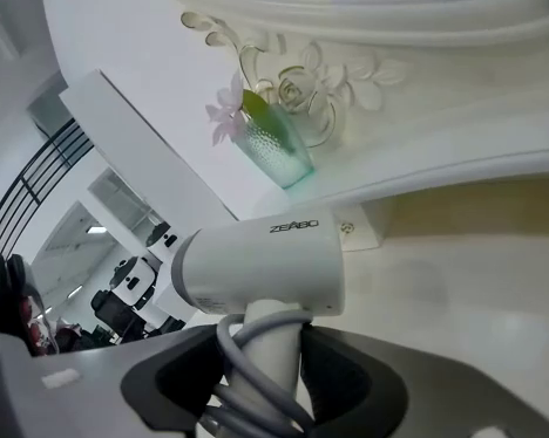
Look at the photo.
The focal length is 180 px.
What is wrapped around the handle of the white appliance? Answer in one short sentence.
A grey cord is wrapped around its handle.

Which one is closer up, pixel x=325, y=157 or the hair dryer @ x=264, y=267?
Closer: the hair dryer @ x=264, y=267

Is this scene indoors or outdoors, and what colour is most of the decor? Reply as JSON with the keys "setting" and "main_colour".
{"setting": "indoors", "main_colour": "white"}

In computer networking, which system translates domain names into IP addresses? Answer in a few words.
The Domain Name System (DNS)

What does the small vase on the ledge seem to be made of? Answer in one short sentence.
It seems to be made of textured, greenish translucent glass or plastic.

